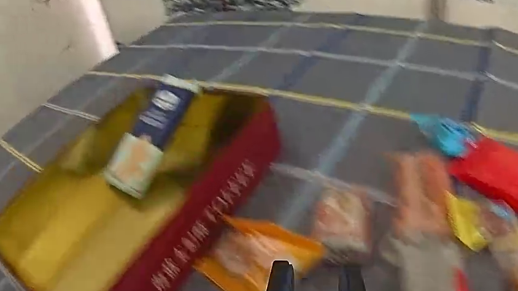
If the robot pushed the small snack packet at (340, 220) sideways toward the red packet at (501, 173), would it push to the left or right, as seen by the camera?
right
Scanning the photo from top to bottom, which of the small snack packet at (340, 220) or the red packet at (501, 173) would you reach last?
the small snack packet
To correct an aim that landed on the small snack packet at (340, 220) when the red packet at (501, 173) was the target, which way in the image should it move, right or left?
right
